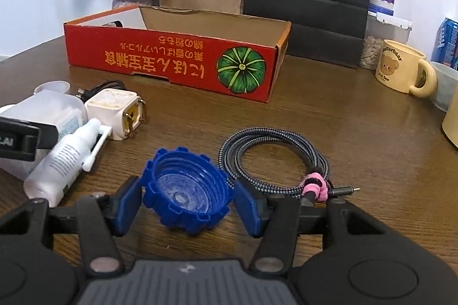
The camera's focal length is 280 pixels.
Planning a pinch grasp on the large blue ridged cap: how wide is it?
(A) 19 cm
(B) 5 cm
(C) 10 cm
B
Looking at this photo, is the yellow mug or the cardboard box farther from where the picture was taken?
(A) the yellow mug
(B) the cardboard box
A
Need depth of the large blue ridged cap from the camera.
(A) 15 cm
(B) 7 cm
A
Report the point-to-point distance between the large blue ridged cap at <188, 192> and the cardboard box at <222, 53>.
(A) 22 cm
(B) 84 cm
(C) 43 cm
A
